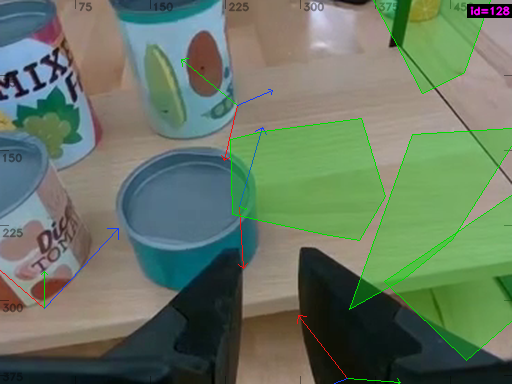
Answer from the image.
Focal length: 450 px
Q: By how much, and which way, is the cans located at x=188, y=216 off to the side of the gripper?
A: 1.1 in to the left.
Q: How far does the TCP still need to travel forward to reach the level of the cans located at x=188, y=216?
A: Around 3.6 in.
